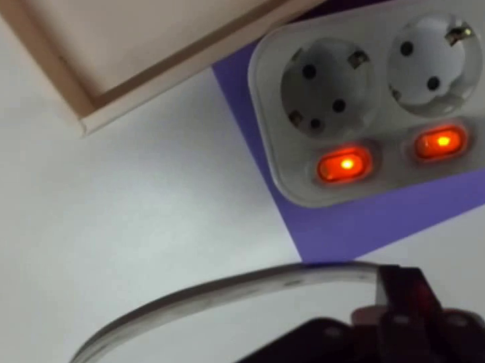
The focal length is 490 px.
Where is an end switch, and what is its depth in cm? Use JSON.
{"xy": [344, 165], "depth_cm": 20.5}
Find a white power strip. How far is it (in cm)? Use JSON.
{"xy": [381, 117], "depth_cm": 20.0}
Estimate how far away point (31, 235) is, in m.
0.240
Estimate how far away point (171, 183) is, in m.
0.239
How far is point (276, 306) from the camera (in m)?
0.266
